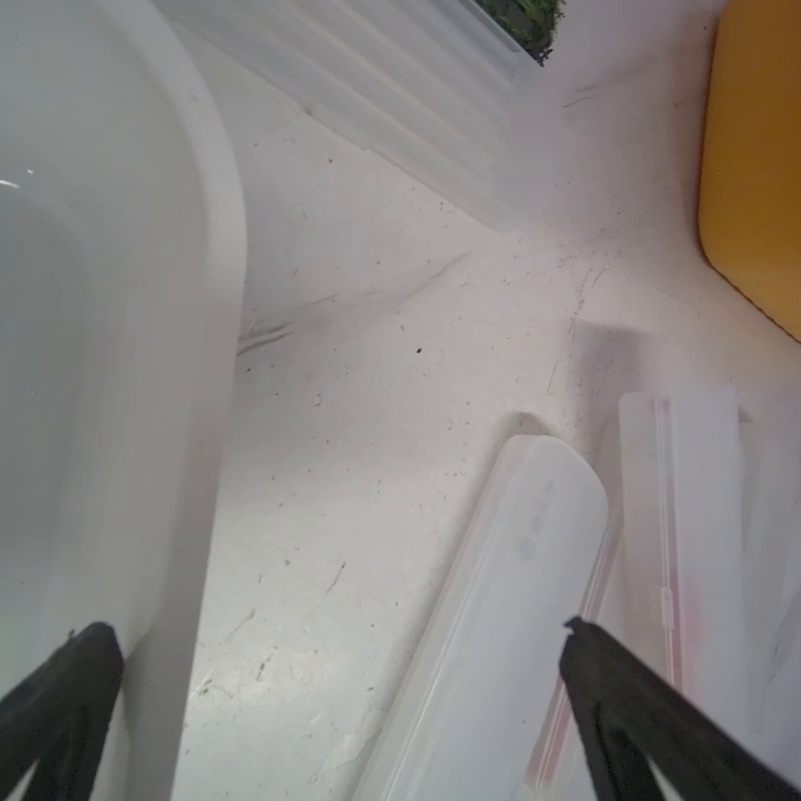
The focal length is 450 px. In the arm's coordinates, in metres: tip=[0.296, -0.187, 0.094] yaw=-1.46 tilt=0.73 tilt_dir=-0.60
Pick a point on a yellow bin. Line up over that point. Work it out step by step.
Yellow bin: pixel (785, 43)
Going straight down, the gripper lands at: (245, 559)
Gap right in the image ≈ 0.327 m
Gap up in the image ≈ 0.269 m
Image right, in the arm's axes = (cos(yaw), sin(yaw)) = (cos(-1.46), sin(-1.46)) = (0.111, -0.994)
Image up, in the arm's axes = (-sin(yaw), cos(yaw)) = (0.994, 0.111)
Move = gap right · image right + gap up · image up = 0.327 · (0.111, -0.994) + 0.269 · (0.994, 0.111) = (0.304, -0.295) m
Target = tip + move = (0.296, -0.187) + (0.304, -0.295) = (0.600, -0.482) m
Length of the move = √(0.304² + (-0.295)²) = 0.424 m
Lined up before moving (within 0.02 m)? 0.424 ≥ 0.02, so no
